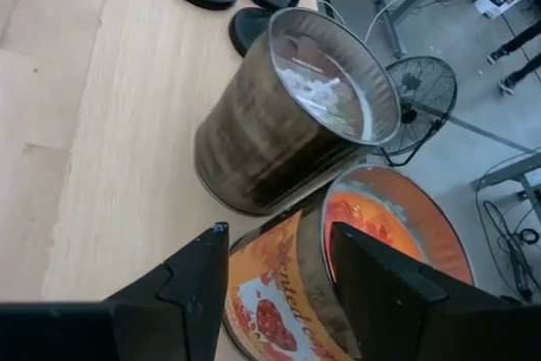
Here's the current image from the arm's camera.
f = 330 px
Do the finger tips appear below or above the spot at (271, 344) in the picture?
above
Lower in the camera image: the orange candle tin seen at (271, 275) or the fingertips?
the orange candle tin seen at (271, 275)
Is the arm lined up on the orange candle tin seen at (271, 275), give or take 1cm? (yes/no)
no
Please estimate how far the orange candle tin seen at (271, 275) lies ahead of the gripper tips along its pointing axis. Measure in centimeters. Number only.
1
